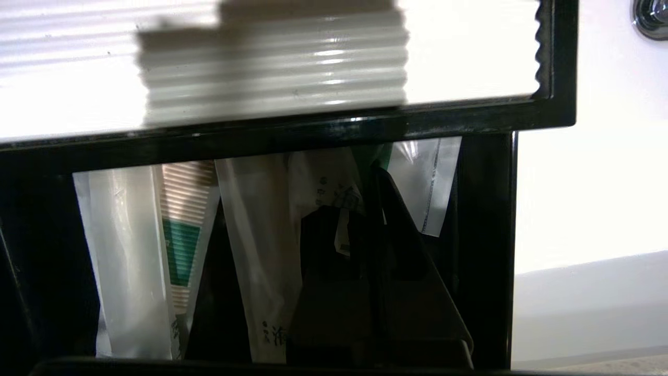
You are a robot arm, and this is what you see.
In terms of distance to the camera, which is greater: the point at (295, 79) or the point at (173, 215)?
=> The point at (173, 215) is more distant.
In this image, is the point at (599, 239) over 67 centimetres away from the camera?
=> no
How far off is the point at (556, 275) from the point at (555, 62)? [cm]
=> The distance is about 26 centimetres.
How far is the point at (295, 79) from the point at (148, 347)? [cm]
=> ~13 centimetres
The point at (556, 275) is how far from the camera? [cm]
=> The point at (556, 275) sits about 28 centimetres away.
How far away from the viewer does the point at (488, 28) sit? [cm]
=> Estimated at 8 centimetres.
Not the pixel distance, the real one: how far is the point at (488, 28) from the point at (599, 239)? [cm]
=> Around 30 centimetres, point to point.
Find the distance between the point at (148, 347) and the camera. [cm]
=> The camera is 14 centimetres from the point at (148, 347).
